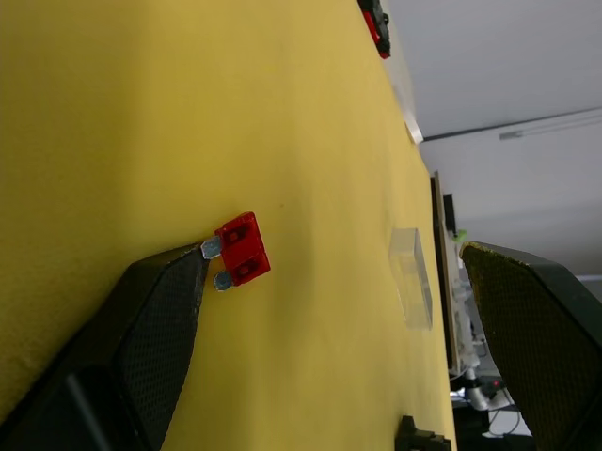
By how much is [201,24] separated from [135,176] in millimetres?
63

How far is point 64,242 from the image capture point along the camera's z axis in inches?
2.63

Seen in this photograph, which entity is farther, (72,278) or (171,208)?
(171,208)

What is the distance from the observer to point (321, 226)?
185 mm

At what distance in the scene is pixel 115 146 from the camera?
0.081m

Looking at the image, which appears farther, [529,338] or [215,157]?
[215,157]

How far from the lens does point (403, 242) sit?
30.9cm

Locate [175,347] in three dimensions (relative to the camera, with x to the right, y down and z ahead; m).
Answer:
(-0.026, 0.025, 0.075)

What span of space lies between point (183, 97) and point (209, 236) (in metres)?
0.040

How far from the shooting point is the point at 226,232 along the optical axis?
0.325 ft

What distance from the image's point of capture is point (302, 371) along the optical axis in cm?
14.3

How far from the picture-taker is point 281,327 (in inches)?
5.25

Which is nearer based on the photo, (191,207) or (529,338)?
(529,338)

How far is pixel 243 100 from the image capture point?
13.5cm

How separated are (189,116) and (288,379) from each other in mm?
95

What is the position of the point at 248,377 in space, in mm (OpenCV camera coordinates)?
(-16, 46, 111)

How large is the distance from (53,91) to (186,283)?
0.046 metres

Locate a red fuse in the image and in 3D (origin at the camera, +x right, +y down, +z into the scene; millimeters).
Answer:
(242, 249), at (-16, 7, 101)

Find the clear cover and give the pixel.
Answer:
(411, 275)
